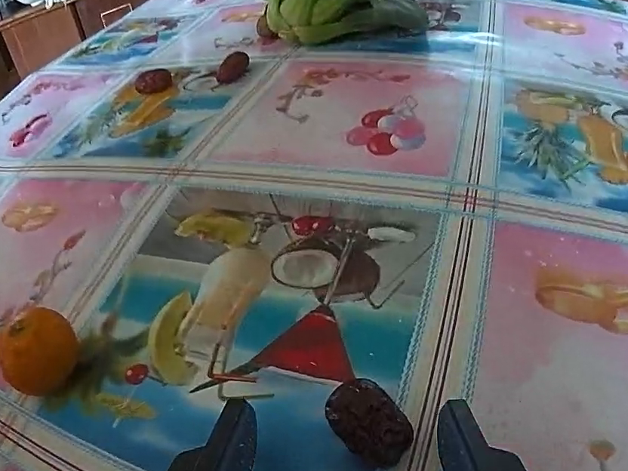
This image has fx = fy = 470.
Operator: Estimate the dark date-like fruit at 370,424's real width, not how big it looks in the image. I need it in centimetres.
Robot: 1.7
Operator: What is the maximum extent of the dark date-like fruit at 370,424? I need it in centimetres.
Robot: 2.6
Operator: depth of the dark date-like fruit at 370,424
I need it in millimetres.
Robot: 115
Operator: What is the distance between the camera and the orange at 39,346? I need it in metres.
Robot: 0.131
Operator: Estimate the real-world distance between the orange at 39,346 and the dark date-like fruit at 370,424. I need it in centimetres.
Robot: 11.1
